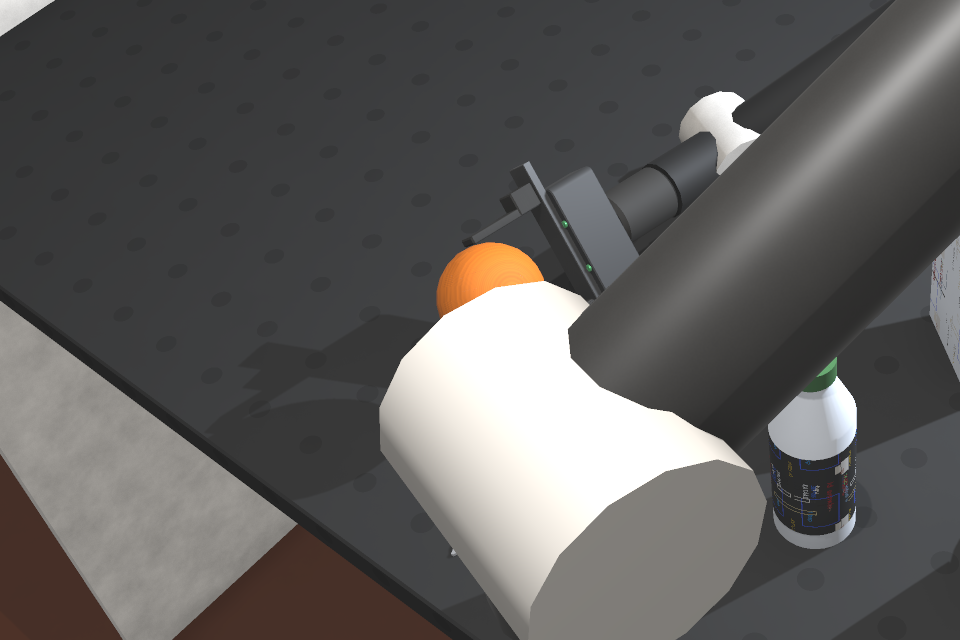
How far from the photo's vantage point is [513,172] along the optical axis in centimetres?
102.1

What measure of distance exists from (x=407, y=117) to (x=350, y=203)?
0.372 feet

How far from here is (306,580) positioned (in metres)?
2.164

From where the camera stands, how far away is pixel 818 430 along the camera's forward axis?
0.863 m

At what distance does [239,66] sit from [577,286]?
1.749 ft

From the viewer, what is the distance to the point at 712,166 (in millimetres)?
1053

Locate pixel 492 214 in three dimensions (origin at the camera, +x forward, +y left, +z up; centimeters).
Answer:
(121.2, -1.0, 8.6)

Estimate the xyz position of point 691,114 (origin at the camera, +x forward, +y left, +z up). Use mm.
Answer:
(1086, -154, 149)

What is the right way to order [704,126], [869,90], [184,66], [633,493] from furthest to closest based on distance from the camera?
1. [184,66]
2. [704,126]
3. [869,90]
4. [633,493]

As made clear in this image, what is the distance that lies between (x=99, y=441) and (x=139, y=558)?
223 mm

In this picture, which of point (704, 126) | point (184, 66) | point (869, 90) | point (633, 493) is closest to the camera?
point (633, 493)

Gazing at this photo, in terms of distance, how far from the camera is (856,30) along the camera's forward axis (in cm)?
100.9

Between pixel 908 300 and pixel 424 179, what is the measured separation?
1.354 ft

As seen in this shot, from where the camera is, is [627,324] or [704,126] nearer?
[627,324]

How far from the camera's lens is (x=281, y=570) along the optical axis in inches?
85.98

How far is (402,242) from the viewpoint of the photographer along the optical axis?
1.208m

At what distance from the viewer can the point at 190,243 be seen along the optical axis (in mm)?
1254

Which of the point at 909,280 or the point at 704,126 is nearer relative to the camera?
the point at 909,280

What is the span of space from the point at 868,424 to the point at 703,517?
51.9 cm

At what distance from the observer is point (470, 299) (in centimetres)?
95.9

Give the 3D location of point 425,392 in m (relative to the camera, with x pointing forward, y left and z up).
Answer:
(0.544, 0.020, -0.026)

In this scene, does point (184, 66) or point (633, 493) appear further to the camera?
point (184, 66)

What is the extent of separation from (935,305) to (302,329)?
470mm
